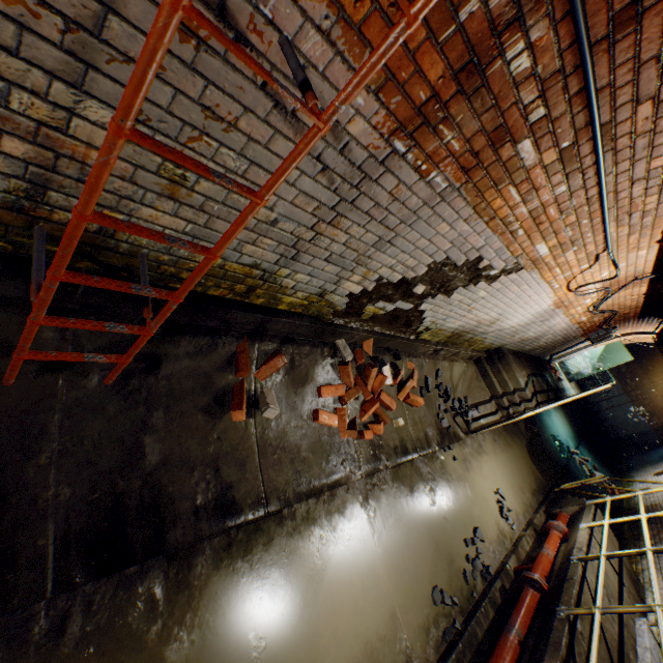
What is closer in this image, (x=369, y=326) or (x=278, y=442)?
(x=278, y=442)

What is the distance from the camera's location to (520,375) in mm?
7113

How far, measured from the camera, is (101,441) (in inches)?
74.4

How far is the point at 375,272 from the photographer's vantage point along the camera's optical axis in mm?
2744

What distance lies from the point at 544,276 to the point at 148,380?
4.32 metres

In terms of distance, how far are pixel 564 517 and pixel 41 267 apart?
8029 mm

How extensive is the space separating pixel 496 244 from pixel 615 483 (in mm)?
13446

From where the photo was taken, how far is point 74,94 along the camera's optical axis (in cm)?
111

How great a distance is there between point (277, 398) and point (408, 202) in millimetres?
1883

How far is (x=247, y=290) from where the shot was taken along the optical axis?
7.96ft

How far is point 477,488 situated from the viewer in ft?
17.4

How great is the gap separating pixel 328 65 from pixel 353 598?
11.7ft

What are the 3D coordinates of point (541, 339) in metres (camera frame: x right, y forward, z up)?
(4.95, 7.82, -0.18)

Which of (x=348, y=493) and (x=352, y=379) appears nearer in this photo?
(x=348, y=493)

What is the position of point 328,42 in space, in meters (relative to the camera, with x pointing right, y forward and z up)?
(-0.01, 1.20, 1.04)

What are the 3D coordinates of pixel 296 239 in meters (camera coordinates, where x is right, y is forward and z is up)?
(-0.22, 2.10, 0.58)

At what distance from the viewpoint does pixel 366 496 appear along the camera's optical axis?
3451mm

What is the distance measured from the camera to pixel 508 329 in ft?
19.6

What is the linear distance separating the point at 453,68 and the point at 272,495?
282cm

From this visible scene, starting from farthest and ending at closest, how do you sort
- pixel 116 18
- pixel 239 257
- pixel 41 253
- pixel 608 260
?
pixel 608 260 → pixel 239 257 → pixel 41 253 → pixel 116 18

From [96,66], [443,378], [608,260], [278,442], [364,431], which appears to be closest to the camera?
[96,66]

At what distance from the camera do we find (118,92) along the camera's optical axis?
1.15m

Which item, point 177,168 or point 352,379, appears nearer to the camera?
point 177,168
